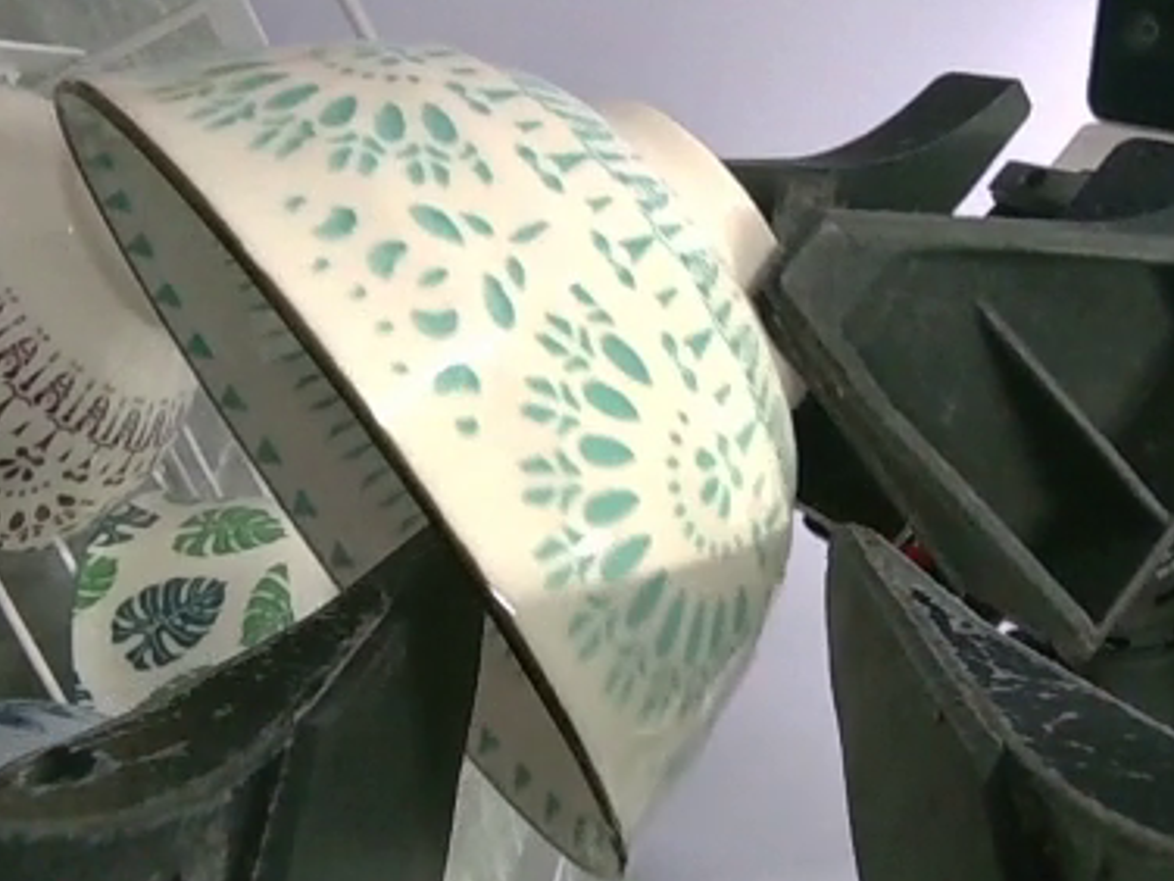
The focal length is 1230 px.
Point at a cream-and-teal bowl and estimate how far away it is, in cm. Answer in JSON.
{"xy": [435, 292], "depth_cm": 10.8}
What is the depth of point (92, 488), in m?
0.267
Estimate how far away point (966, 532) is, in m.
0.167
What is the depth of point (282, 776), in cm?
8.1
